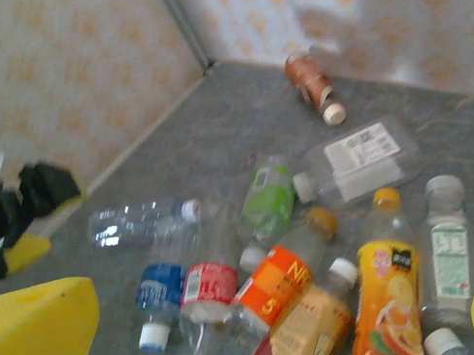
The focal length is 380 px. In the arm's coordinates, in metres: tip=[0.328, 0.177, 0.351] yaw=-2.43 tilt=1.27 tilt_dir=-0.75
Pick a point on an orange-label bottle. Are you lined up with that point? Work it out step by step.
Orange-label bottle: pixel (388, 340)
Going straight down, the gripper lands: below the image
Error right in the image ≈ 0.003 m
Error up in the image ≈ 0.079 m
Image right, in the arm's axes = (cos(yaw), sin(yaw)) = (cos(-2.43), sin(-2.43)) = (-0.757, -0.653)
Image up, in the arm's axes = (-sin(yaw), cos(yaw)) = (0.653, -0.757)
Move = error right · image right + error up · image up = 0.003 · (-0.757, -0.653) + 0.079 · (0.653, -0.757) = (0.049, -0.062) m
Target = tip + move = (0.328, 0.177) + (0.049, -0.062) = (0.377, 0.115) m
Distance to move = √(0.049² + (-0.062)²) = 0.079 m
Lined up (within 0.02 m)? 0.079 ≥ 0.02, so no
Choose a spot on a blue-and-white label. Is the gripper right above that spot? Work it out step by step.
Blue-and-white label: pixel (162, 281)
Going straight down, the gripper lands: below the image
Error right in the image ≈ -0.244 m
Error up in the image ≈ 0.173 m
Image right, in the arm's axes = (cos(yaw), sin(yaw)) = (cos(-2.43), sin(-2.43)) = (-0.757, -0.653)
Image up, in the arm's axes = (-sin(yaw), cos(yaw)) = (0.653, -0.757)
Move = error right · image right + error up · image up = -0.244 · (-0.757, -0.653) + 0.173 · (0.653, -0.757) = (0.298, 0.028) m
Target = tip + move = (0.328, 0.177) + (0.298, 0.028) = (0.626, 0.205) m
Distance to move = √(0.298² + 0.028²) = 0.299 m
Lined up (within 0.02 m)? 0.299 ≥ 0.02, so no
